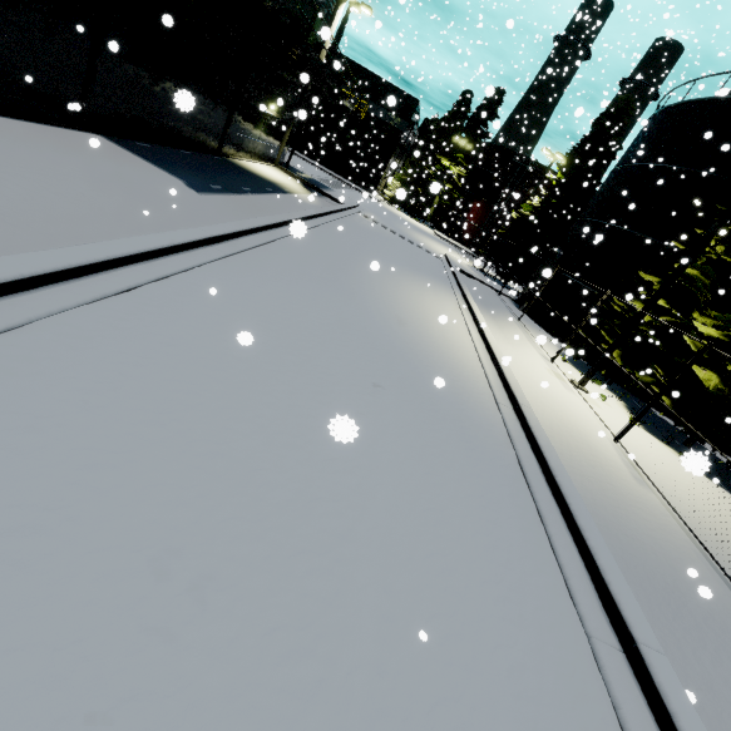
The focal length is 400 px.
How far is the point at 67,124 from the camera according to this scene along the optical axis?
32.8 feet

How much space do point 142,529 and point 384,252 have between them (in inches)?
664

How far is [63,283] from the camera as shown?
471 centimetres

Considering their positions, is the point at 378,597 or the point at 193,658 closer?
the point at 193,658

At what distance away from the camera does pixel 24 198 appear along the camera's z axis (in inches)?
247

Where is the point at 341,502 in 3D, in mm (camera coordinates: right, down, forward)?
(-240, 1378, 4120)

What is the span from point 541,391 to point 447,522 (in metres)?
8.06

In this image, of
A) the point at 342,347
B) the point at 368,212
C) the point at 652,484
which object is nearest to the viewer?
the point at 342,347

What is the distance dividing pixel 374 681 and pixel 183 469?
86.5 inches

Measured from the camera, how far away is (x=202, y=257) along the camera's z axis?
7380 millimetres

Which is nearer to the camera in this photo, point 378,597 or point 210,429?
point 378,597

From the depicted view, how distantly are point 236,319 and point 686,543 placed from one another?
8.69m

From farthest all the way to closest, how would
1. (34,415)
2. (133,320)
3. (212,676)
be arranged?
(133,320) > (34,415) > (212,676)

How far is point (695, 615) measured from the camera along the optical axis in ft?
18.8

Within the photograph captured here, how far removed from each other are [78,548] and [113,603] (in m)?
0.45

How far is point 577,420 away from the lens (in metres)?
10.5

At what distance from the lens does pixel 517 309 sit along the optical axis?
23.9 meters

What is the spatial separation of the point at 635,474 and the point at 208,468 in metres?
9.28

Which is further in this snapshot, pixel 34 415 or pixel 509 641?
pixel 509 641

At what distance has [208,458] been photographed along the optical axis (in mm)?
3767

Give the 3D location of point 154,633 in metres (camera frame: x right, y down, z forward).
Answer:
(-1.28, 1.62, 2.49)

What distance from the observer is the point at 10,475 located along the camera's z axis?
2806mm

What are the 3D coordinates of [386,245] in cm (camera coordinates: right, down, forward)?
(112, -630, 2067)
